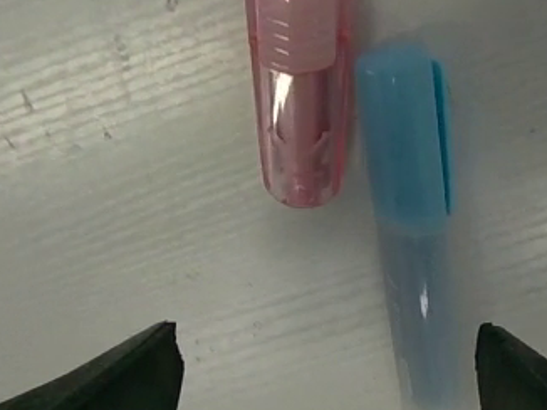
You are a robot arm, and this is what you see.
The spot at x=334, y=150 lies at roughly 17.3 cm from the camera.
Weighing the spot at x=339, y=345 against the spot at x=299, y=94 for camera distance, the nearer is the spot at x=299, y=94.
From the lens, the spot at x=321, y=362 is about 20.2 cm away.
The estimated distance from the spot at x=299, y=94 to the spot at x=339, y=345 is 7.9 cm.
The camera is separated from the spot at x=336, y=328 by 19.7 cm.
